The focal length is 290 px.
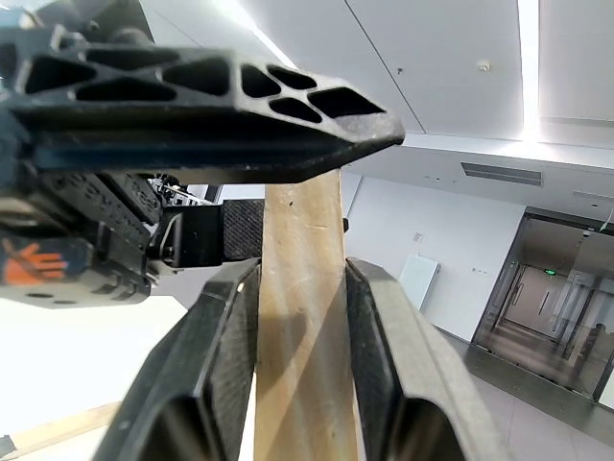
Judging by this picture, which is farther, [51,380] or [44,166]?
[51,380]

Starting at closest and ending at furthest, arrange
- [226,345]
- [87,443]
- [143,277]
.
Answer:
[226,345] < [143,277] < [87,443]

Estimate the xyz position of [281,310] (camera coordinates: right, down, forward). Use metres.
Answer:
(-0.008, 0.020, 0.092)

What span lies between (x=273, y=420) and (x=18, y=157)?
9.1 centimetres

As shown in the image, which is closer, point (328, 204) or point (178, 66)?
point (178, 66)

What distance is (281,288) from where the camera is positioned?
0.094 metres

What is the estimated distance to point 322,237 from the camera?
99 millimetres

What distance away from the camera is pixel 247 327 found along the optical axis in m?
0.082

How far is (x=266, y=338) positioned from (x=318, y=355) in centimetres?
1.7

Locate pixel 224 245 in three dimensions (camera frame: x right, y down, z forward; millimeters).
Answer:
(-46, -1, 162)

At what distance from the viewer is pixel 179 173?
0.067 m

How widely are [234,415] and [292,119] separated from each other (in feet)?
0.226

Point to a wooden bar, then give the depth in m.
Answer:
(302, 327), 0.091 m

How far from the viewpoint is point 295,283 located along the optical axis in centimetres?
9.5

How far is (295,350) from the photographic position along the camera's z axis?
3.51 inches

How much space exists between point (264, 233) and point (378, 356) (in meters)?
0.056

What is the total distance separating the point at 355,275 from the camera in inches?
3.45

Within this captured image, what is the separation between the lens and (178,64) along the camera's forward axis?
0.065m
